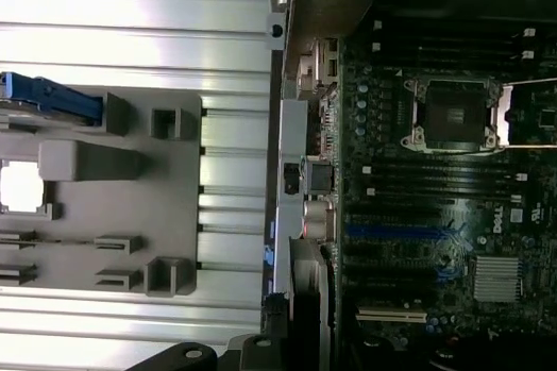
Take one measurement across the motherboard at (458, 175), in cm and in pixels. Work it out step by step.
Actual size ≈ 30.2 cm
Opposite edges: (449, 334), (467, 25)
Size in the image = √((467 − 449)² + (334 − 25)²) = 310 px
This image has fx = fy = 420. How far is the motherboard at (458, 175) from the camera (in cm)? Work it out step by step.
Depth = focal length × actual size ÷ size in the image = 420 × 30.2 ÷ 310 = 40.9 cm
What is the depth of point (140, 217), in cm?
42.8
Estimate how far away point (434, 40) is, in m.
0.40
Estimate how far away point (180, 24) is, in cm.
42.4
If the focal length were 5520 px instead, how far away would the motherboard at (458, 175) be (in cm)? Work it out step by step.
Depth = focal length × actual size ÷ size in the image = 5520 × 30.2 ÷ 310 = 537.8 cm
